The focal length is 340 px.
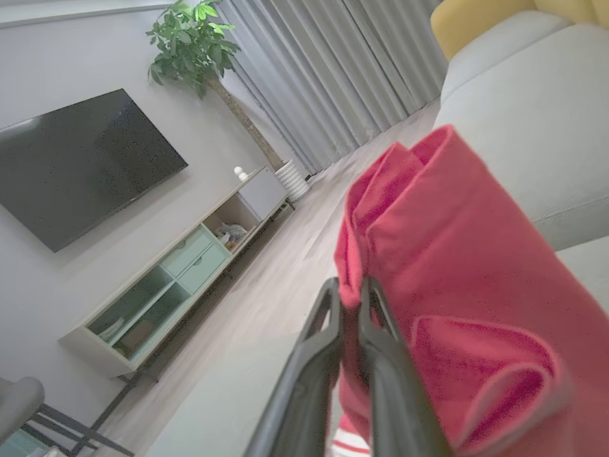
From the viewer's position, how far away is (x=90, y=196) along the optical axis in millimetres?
2288

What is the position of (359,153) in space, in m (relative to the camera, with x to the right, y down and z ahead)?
(0.571, -0.768, 3.526)

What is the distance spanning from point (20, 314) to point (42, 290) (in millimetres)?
160

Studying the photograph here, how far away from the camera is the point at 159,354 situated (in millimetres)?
2237

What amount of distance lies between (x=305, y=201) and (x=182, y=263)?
136.8 centimetres

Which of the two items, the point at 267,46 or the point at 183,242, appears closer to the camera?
the point at 183,242

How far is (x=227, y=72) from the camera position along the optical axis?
3854mm

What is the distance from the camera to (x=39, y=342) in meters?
1.87

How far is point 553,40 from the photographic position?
97.4 centimetres

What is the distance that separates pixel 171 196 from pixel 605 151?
278.3 cm

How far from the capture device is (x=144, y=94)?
301.0 cm

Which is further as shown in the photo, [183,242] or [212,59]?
[212,59]

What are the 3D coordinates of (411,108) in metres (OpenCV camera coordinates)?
(1.084, -1.214, 3.426)

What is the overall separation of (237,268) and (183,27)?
2070mm

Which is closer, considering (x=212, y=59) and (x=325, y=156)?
(x=212, y=59)

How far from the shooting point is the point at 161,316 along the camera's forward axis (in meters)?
2.16

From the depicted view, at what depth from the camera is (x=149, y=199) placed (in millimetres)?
2654

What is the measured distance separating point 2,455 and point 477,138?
2.40 m

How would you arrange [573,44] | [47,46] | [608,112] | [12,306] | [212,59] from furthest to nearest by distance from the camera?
[212,59] → [47,46] → [12,306] → [573,44] → [608,112]

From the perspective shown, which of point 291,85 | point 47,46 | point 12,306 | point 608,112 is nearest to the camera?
point 608,112

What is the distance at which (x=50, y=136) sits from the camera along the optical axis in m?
2.27

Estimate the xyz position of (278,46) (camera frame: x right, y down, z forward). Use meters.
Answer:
(-0.251, -1.845, 3.661)

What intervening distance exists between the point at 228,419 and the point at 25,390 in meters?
1.25
